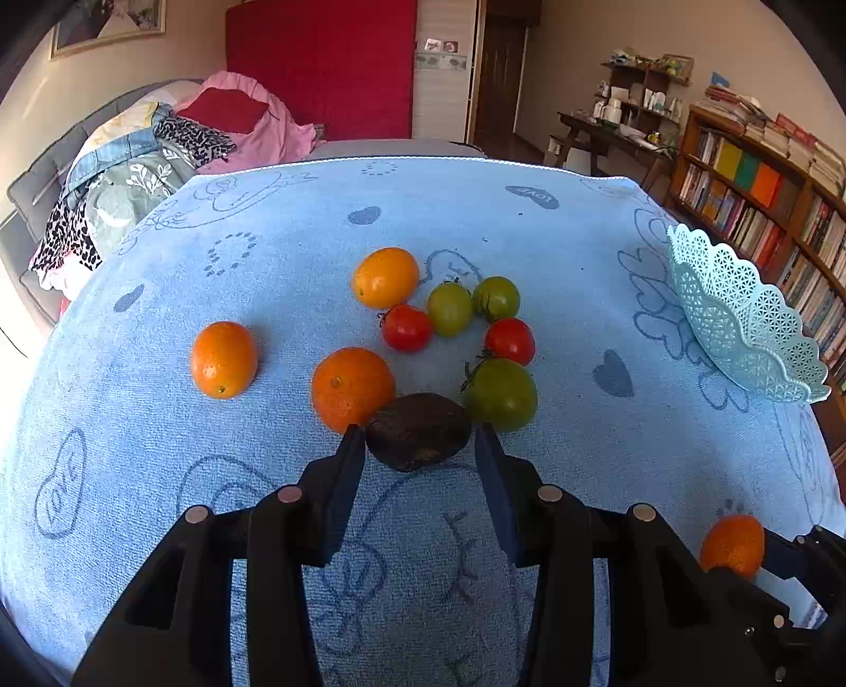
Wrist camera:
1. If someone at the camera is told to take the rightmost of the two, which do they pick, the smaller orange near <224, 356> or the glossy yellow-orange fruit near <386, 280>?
the glossy yellow-orange fruit
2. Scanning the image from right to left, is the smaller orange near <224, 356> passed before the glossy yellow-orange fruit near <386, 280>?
no
